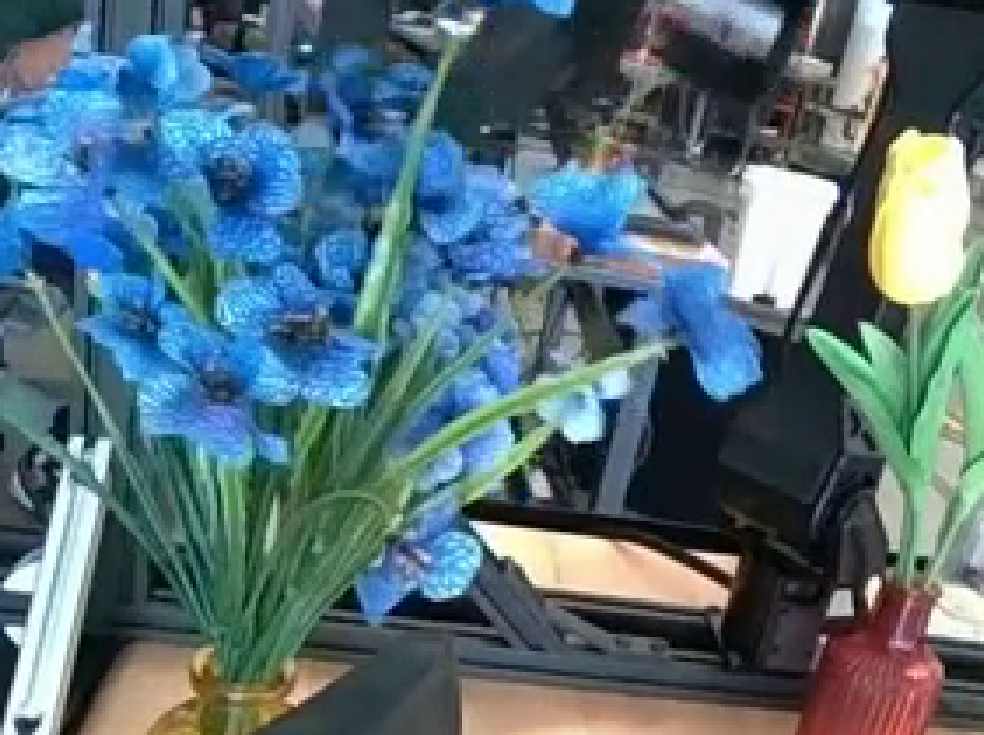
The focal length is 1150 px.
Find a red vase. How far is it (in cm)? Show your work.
Position in the image: (873, 687)
Edges: (809, 684), (926, 729)
Size in the image = sqrt((926 - 809)**2 + (729 - 684)**2) = 125 px
Real size ~ 5.9 cm
Depth = focal length * real size / size in the image = 1150 * 5.9 / 125 = 54.3 cm
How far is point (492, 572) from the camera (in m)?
0.599
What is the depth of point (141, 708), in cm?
53.9
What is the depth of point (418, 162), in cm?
27.6
